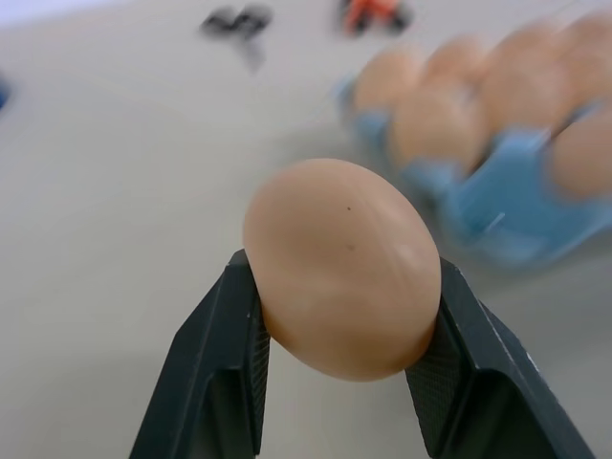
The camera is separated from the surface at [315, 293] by 6.6 cm.
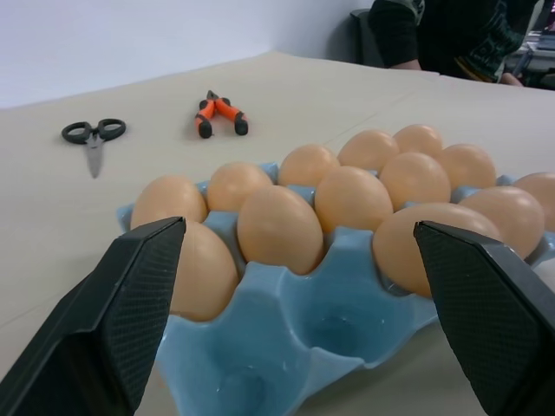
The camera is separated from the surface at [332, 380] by 11.3 cm.
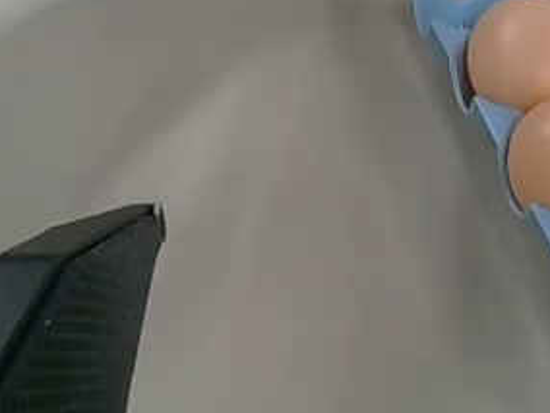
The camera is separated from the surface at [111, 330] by 8.7 cm.
